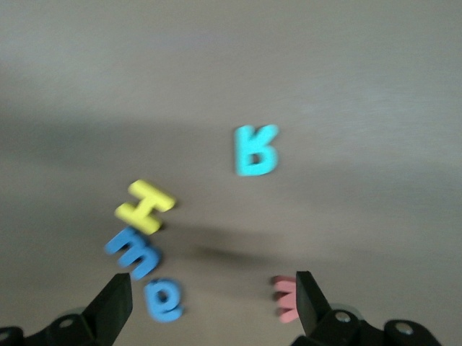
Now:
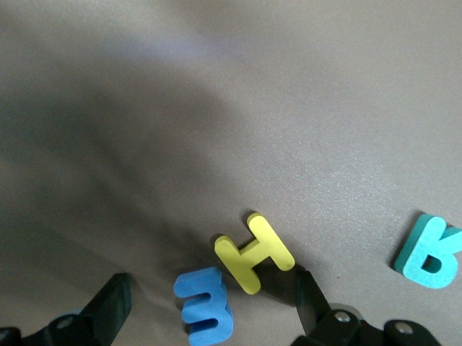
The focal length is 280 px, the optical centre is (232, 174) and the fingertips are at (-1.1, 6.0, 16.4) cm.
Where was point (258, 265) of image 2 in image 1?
[151, 212]
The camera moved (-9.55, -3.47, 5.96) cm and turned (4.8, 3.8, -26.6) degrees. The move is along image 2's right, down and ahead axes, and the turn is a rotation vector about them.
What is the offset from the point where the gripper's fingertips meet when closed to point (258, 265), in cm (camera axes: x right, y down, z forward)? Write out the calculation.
Same point in image 1: (151, 212)
Lens distortion: small
Without the rotation = (151, 212) rotated by (-4.8, -3.8, 26.6) degrees = (116, 190)
Parallax in x = 116 - 258 = -142 px
Pixels from centre = 116 - 232 = -116 px
Depth = (focal length * move right - pixels from centre * move ahead) / parallax = (280 * (-9.55) - (-116) * 5.96) / (-142) = (-2674 - (-691.36)) / (-142) = -1982.64 / (-142) = 14.0 cm
Right of the camera = (x - centre x) * depth / focal length = (258 - 232) * 14.0 / 280 = 1.3 cm
Down from the camera = (y - centre y) * depth / focal length = (265 - 174) * 14.0 / 280 = 4.5 cm
From the fingertips = (right, down, depth) - fingertips = (1.3, 4.5, 14.0) - (-1.1, 6.0, 16.4) = (2.4, -1.5, -2.4) cm
If I closed now, would that point be between the fingertips? maybe
